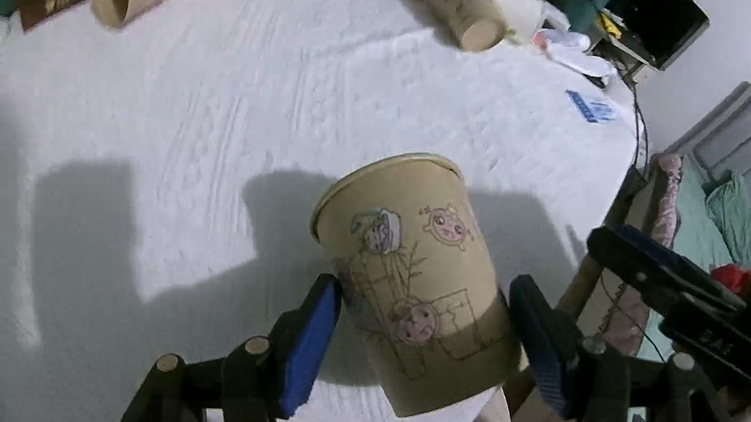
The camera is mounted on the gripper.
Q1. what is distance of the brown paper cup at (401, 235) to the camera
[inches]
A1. Depth: 4.3 in.

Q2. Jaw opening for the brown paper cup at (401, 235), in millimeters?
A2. I'd say 55 mm.

